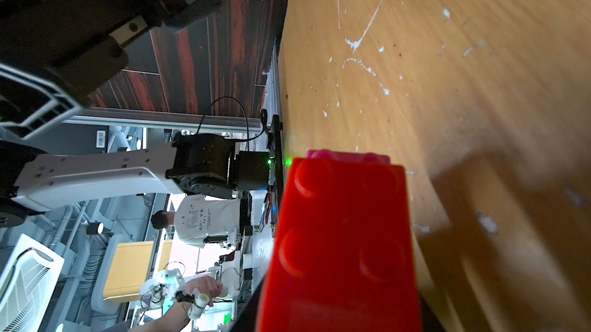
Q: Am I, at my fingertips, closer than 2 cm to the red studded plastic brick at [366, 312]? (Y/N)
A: N
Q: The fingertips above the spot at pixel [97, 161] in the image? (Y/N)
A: N
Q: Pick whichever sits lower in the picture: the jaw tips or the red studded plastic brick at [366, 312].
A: the red studded plastic brick at [366, 312]
